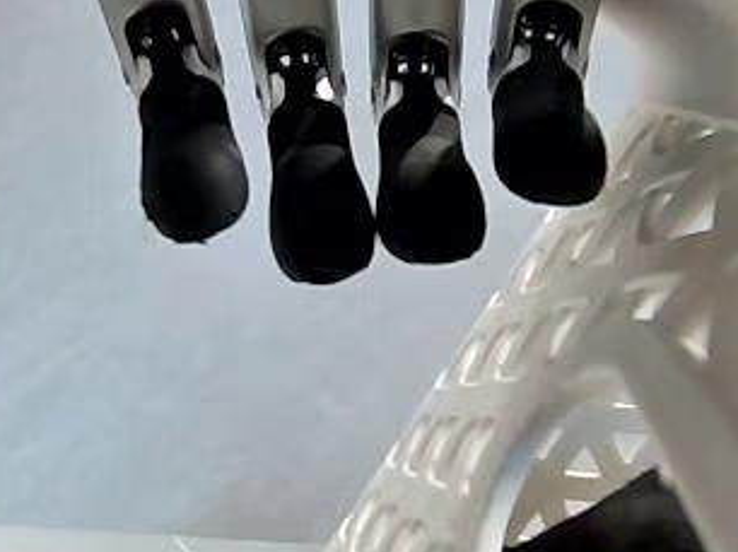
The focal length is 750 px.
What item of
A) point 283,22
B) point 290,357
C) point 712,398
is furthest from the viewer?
point 290,357

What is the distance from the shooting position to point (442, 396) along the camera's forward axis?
0.137 meters

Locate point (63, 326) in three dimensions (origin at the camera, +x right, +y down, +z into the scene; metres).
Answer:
(-0.321, 0.052, 0.800)

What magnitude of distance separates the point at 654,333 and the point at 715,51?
0.037 metres

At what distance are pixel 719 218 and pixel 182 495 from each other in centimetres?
66.4

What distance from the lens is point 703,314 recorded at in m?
0.075

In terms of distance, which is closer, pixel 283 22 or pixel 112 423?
pixel 283 22

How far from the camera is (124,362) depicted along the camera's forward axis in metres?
0.759

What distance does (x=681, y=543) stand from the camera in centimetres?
6.5

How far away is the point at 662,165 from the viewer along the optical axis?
0.103 metres

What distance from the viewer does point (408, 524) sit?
12.3cm

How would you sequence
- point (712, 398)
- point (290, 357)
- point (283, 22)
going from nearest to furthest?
point (712, 398), point (283, 22), point (290, 357)

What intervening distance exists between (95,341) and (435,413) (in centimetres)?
70.8

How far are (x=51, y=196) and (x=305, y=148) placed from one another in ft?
2.755

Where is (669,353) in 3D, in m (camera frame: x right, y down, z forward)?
(0.030, 0.008, 0.075)

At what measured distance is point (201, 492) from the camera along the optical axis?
2.232 feet

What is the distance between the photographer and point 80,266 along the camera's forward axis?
0.829 metres

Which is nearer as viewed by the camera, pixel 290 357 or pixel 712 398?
pixel 712 398

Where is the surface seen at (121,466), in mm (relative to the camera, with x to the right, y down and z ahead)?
(-229, 175, 713)

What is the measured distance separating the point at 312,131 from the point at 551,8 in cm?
4.6

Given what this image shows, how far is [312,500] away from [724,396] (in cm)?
61.8

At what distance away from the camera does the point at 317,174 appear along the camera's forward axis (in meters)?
0.131

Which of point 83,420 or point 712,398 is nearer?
point 712,398
